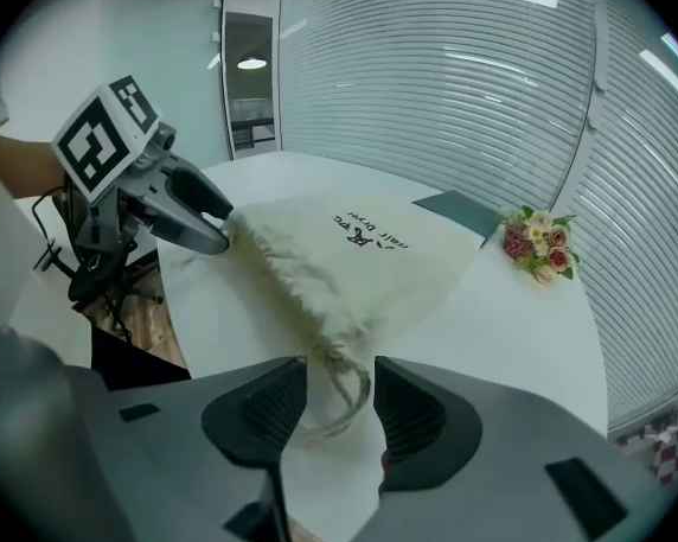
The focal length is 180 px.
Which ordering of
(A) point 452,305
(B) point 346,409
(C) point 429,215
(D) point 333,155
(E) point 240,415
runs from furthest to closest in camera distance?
(D) point 333,155, (C) point 429,215, (A) point 452,305, (B) point 346,409, (E) point 240,415

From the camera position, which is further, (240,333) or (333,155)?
(333,155)

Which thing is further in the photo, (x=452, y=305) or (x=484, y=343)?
(x=452, y=305)

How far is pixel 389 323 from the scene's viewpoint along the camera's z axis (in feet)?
0.47

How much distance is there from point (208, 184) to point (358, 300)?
226mm

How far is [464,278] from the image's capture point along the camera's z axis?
0.20 m

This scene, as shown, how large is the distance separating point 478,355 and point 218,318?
0.797 ft

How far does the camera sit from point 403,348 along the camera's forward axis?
0.451ft

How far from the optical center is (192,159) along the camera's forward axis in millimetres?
1123

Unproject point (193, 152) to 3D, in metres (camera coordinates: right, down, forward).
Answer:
(-1.231, -1.001, 1.095)

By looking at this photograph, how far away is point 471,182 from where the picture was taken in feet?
1.26

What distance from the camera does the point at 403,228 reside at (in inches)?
9.99

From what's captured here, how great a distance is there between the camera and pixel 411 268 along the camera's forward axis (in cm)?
19.8

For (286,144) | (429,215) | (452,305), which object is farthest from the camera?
(286,144)

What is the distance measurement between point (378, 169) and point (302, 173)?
258mm

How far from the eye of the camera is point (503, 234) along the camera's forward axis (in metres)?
0.29

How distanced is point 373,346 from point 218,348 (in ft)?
0.42

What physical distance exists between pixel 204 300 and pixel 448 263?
0.29 metres

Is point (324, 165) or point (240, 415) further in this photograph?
point (324, 165)

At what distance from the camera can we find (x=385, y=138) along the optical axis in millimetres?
475

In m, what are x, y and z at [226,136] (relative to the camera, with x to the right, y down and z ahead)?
(-0.999, -1.190, 1.211)

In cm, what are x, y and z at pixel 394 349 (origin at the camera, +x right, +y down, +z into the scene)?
(4.5, 6.4, 13.6)

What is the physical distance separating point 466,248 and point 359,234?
0.17 meters
